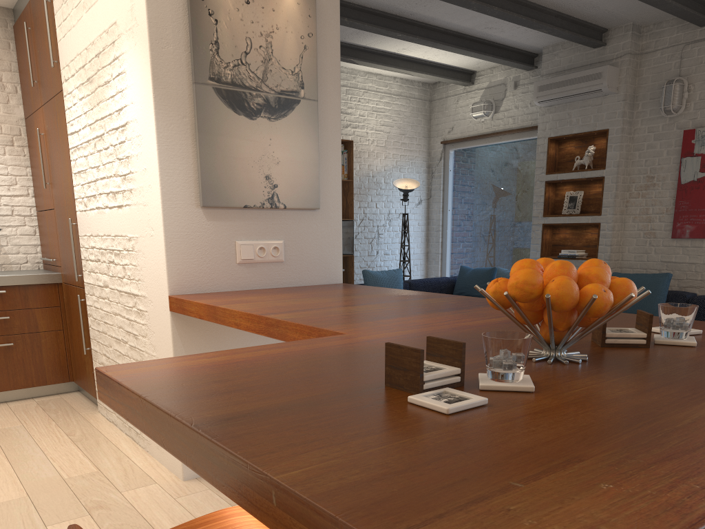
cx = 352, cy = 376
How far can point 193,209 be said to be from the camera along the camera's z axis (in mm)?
2754

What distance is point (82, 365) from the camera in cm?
430

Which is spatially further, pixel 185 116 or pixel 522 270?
pixel 185 116

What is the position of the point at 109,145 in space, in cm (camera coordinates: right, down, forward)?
(-126, -119, 311)

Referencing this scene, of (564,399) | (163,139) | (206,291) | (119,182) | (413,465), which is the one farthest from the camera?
(119,182)

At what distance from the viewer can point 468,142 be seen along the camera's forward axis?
24.4ft

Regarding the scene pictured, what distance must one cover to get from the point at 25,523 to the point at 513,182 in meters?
6.31

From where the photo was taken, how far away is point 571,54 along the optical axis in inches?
236

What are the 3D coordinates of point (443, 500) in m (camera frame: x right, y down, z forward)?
(0.10, 0.13, 0.65)

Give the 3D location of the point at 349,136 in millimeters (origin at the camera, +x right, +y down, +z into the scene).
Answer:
(-37, -2844, 7125)

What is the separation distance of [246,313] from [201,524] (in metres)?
1.19

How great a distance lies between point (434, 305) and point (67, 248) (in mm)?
2963

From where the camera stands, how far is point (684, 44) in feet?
17.5

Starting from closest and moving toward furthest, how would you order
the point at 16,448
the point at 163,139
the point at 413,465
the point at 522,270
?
1. the point at 413,465
2. the point at 522,270
3. the point at 163,139
4. the point at 16,448

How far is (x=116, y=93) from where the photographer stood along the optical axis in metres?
2.91

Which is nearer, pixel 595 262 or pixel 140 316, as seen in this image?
pixel 595 262

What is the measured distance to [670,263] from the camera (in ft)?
18.7

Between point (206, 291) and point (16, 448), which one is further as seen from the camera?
point (16, 448)

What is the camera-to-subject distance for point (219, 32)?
2.66 meters

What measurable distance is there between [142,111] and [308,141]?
80cm

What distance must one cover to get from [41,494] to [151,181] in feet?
5.08

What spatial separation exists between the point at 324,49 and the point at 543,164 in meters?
4.10

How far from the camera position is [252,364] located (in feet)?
4.30
